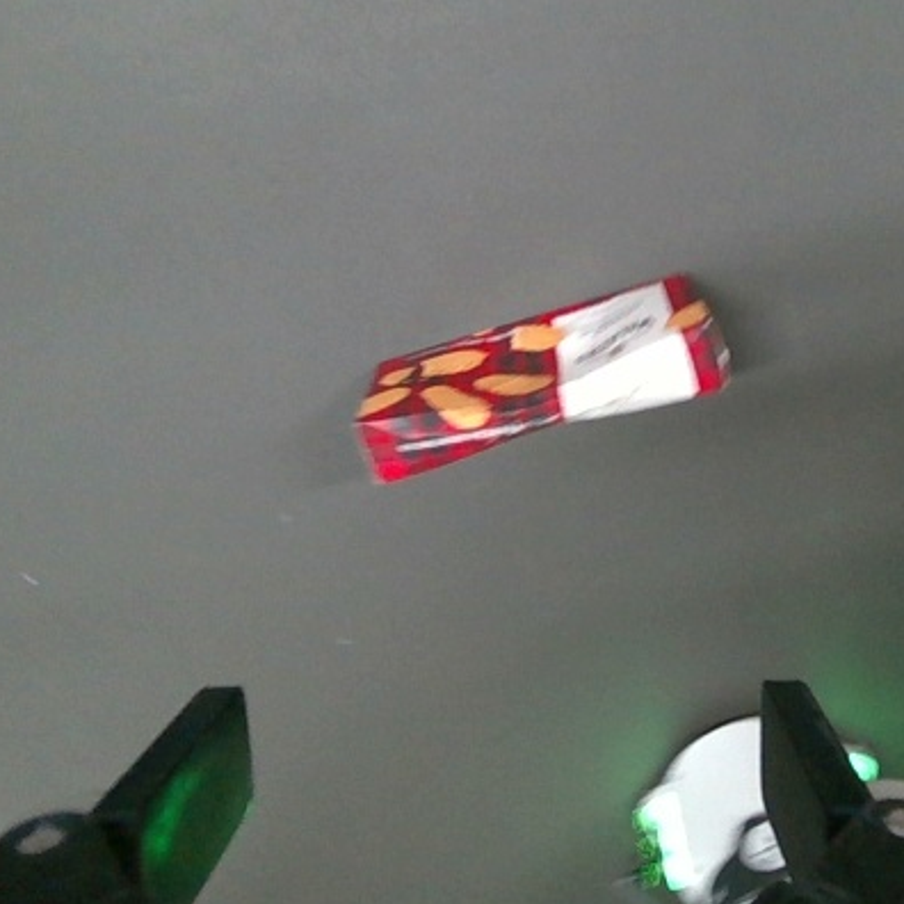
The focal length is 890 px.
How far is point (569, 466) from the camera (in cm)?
62.8
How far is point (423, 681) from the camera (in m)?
0.698
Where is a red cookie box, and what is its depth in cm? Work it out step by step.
Pixel: (539, 377)
Opposite edges: (358, 430), (718, 327)
Size in pixels = √((718 - 358)² + (430 - 327)²) = 374 px
Actual size ≈ 21.0 cm
Depth = focal length · actual size / size in pixels = 890 · 21.0 / 374 = 50.0 cm
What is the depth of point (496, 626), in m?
0.679
